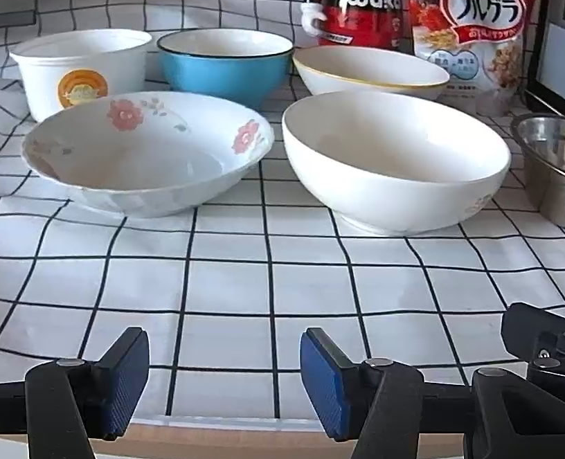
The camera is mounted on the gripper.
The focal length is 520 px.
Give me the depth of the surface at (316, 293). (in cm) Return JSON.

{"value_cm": 29.4}

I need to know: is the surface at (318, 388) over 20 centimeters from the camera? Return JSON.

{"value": false}

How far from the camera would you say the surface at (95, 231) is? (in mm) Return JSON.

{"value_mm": 321}

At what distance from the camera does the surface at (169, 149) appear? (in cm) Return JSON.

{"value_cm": 42.9}

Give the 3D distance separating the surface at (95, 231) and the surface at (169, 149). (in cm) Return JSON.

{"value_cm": 13.1}

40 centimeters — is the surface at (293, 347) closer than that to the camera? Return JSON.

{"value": true}

